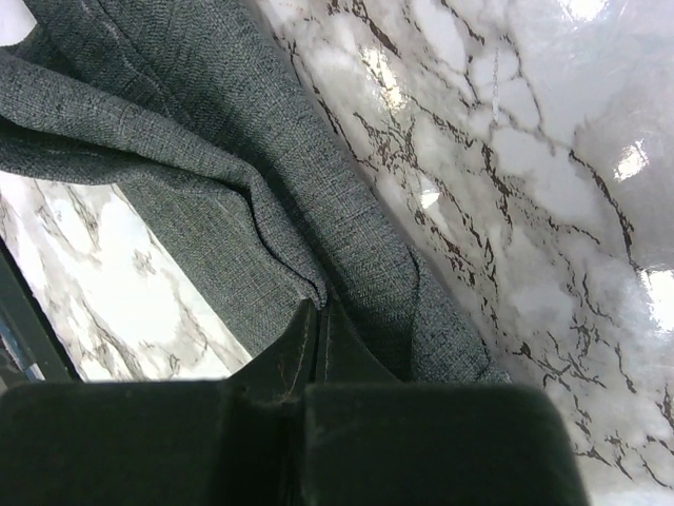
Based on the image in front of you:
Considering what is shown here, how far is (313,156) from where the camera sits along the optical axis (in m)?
0.132

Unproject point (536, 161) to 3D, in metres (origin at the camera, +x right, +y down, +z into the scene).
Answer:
(0.053, -0.025, 0.112)

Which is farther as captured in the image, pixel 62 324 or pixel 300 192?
pixel 62 324

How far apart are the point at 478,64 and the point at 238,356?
163 millimetres

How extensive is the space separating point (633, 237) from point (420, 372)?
0.236ft

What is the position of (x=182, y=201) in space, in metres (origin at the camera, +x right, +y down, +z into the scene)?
(-0.060, -0.020, 0.158)

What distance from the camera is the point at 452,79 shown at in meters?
0.114

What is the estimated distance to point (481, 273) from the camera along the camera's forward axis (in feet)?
0.428

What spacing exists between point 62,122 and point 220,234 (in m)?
0.060

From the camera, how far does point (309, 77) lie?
5.29 inches

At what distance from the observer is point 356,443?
0.031 m

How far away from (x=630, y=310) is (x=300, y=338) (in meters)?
0.091

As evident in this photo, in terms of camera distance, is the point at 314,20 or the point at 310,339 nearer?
the point at 310,339

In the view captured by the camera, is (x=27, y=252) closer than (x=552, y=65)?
No

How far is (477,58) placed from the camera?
11.0 cm

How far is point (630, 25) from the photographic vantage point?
9.3cm

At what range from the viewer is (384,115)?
5.00 inches

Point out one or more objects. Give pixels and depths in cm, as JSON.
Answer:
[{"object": "cloth", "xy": [212, 179], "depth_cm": 14.2}]
